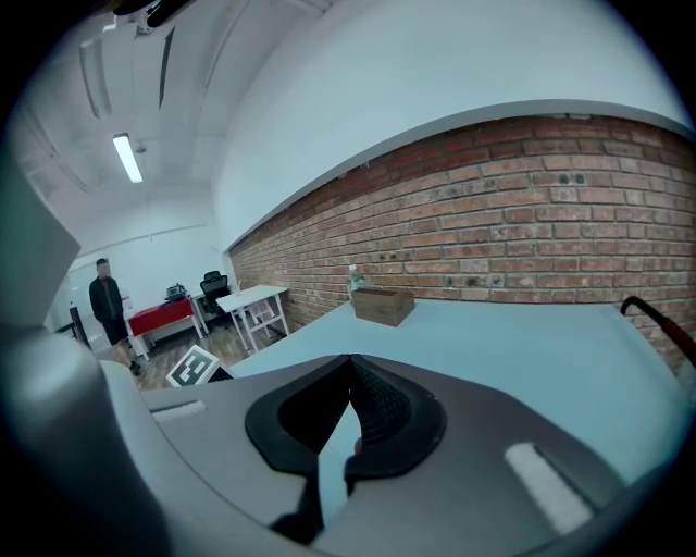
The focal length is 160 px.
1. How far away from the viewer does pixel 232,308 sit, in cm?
The camera is 115.7 cm from pixel 232,308.
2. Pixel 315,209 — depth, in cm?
Pixel 315,209 sits about 100.6 cm away.
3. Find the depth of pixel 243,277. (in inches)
Roughly 106.9 in from the viewpoint.
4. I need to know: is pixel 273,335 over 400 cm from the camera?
no
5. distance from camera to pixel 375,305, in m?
The depth is 0.571 m.
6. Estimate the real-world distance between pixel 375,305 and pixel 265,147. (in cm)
Somewhere around 137.4 cm.
